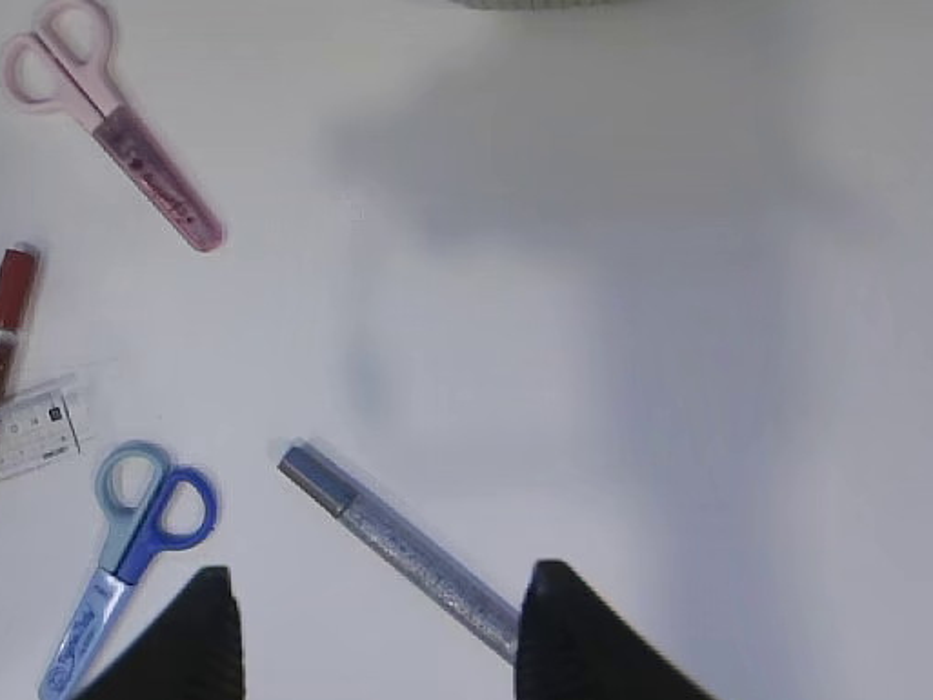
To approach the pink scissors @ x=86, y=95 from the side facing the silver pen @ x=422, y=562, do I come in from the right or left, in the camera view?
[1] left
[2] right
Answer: 2
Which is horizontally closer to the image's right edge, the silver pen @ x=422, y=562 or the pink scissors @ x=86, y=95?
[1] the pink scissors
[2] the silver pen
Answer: 2
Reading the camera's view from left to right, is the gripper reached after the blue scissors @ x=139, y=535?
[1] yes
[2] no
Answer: 1
